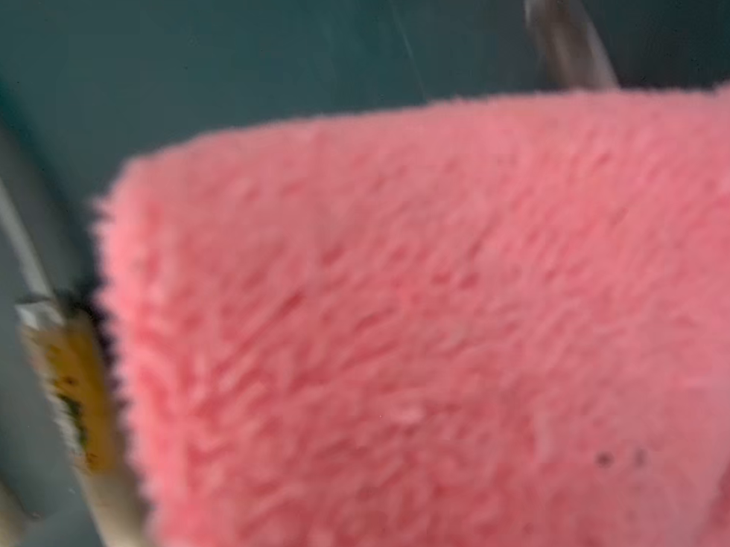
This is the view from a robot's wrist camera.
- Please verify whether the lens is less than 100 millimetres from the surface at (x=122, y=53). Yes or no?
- no
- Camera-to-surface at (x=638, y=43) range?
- 103 millimetres
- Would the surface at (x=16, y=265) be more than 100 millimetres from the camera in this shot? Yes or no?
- yes
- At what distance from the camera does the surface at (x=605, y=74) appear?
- 107 millimetres
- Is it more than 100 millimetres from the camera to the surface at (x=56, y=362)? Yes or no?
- yes
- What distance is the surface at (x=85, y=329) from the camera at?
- 235 millimetres
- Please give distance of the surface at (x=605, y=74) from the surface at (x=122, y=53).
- 144 millimetres
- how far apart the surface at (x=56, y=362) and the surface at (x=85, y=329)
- 16 millimetres
